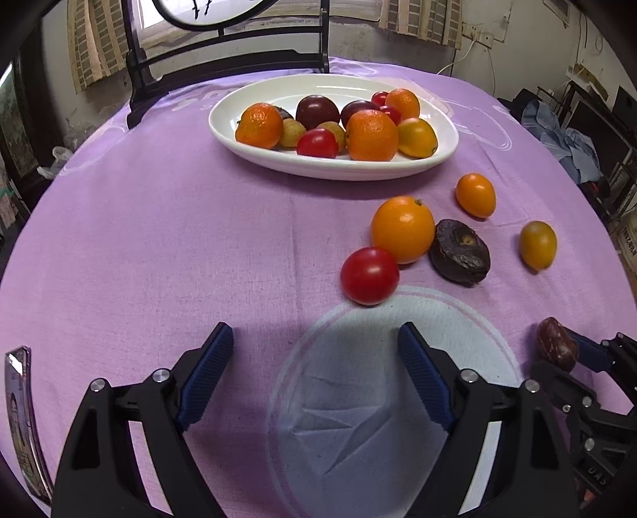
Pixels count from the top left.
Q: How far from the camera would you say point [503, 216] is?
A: around 17.4 centimetres
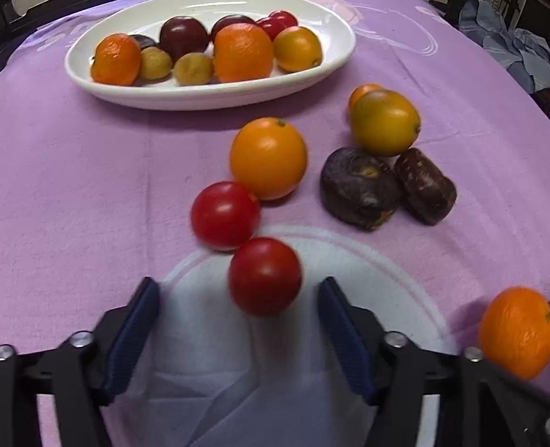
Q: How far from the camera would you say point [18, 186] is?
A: around 13.4 centimetres
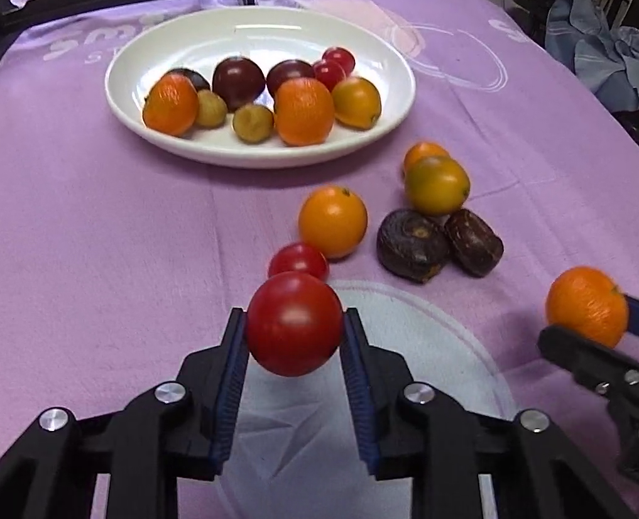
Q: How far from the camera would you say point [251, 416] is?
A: around 16.8 centimetres
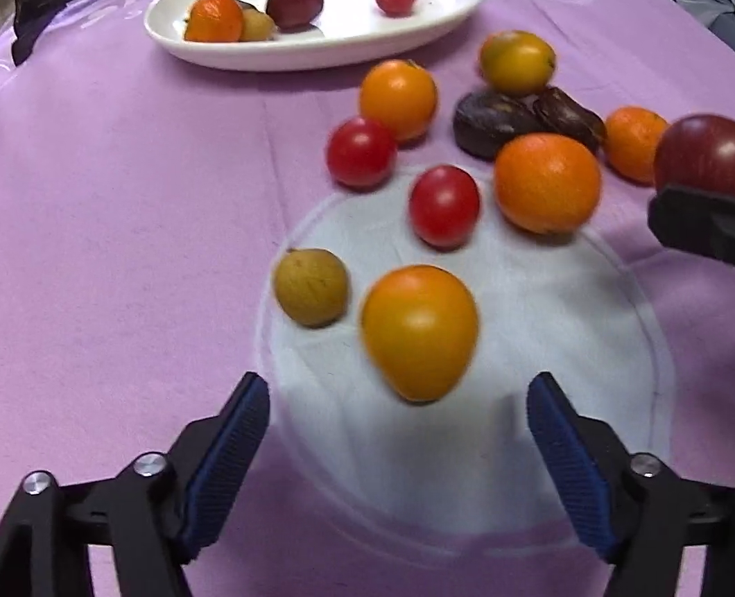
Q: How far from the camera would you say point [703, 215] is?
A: around 8.6 centimetres
